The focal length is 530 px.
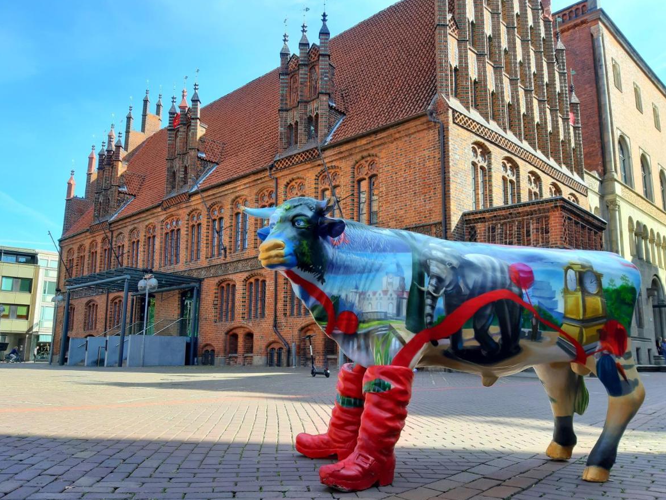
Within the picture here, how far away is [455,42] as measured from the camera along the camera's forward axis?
64.0 ft

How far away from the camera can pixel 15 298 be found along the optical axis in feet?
207

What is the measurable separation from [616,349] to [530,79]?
70.5 feet

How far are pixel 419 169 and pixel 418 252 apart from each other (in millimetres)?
15191

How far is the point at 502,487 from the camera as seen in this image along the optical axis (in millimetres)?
3542

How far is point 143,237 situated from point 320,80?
593 inches

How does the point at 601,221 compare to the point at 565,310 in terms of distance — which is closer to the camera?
the point at 565,310

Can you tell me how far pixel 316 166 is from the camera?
22.5 m

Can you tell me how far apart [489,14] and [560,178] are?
25.2ft

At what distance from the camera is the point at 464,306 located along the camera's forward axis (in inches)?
143

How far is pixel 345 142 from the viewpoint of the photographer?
21083 millimetres

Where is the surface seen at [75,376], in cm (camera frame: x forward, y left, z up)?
(1621, 784, -385)

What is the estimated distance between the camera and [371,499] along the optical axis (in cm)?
320

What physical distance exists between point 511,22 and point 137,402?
822 inches

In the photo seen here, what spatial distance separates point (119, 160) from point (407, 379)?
37.3 m

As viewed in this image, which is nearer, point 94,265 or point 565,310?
point 565,310

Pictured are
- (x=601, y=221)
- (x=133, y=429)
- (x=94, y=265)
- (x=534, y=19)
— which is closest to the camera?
(x=133, y=429)

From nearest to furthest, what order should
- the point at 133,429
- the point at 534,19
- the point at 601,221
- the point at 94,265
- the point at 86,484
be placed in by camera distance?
the point at 86,484
the point at 133,429
the point at 601,221
the point at 534,19
the point at 94,265

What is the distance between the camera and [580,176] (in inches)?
1016

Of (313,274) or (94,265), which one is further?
(94,265)

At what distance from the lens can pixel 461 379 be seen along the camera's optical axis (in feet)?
51.5

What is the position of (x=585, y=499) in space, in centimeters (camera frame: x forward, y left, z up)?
(328, -155, -153)

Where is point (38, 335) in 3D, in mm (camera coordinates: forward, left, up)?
(64905, 35865, -10411)
